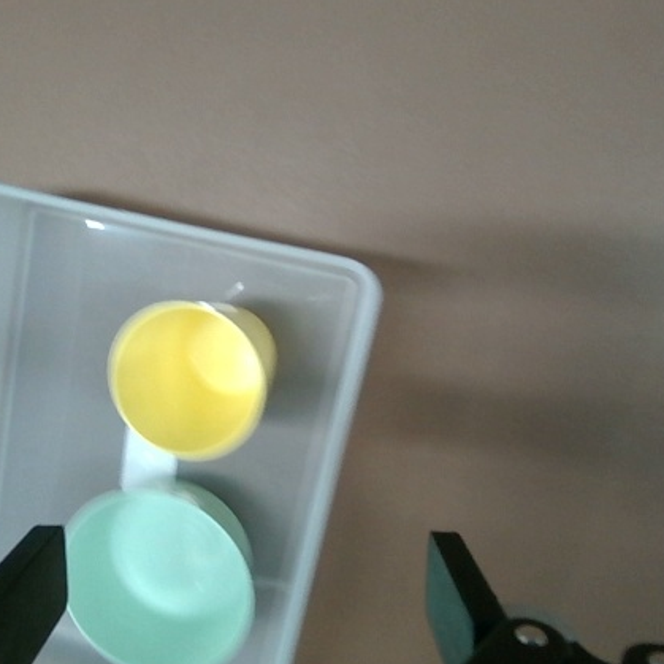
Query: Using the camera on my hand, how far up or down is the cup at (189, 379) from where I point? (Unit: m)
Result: up by 0.016 meters
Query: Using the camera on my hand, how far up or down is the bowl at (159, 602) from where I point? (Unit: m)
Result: down by 0.141 meters
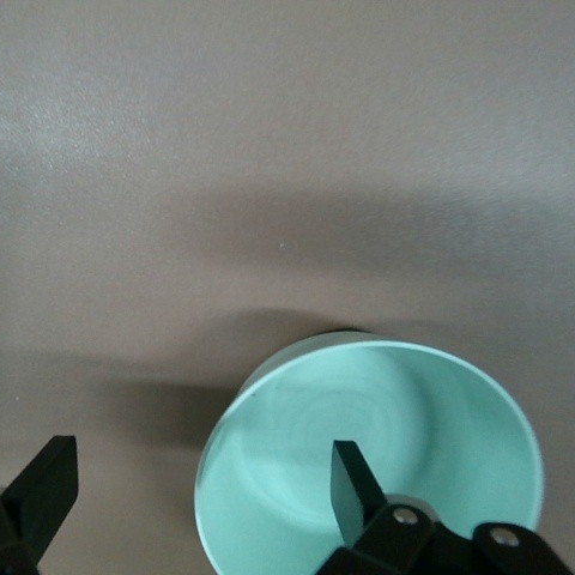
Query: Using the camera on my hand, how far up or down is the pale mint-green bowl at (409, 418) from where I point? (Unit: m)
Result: up by 0.005 meters
